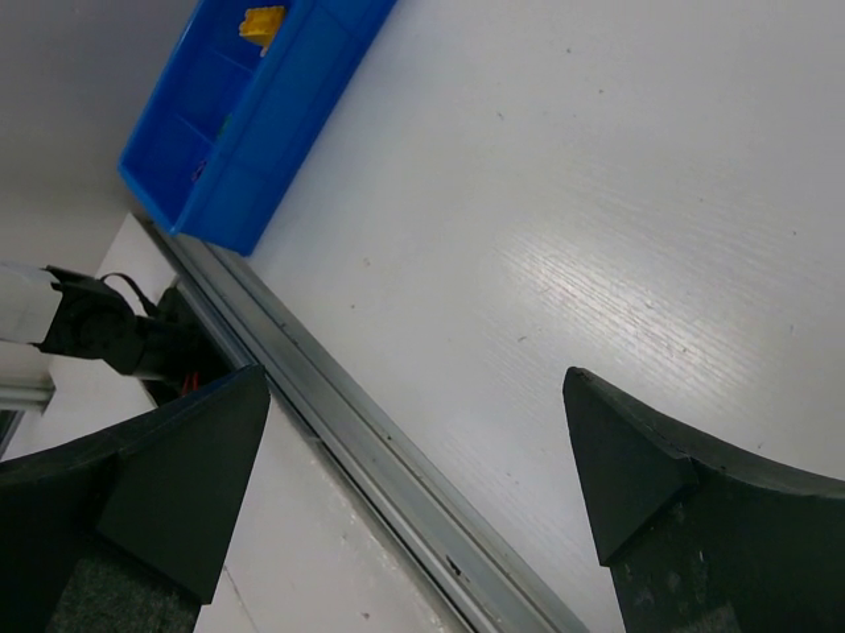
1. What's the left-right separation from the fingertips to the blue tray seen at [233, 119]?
left by 17.7 cm
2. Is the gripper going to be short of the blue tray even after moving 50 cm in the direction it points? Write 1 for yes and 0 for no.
0
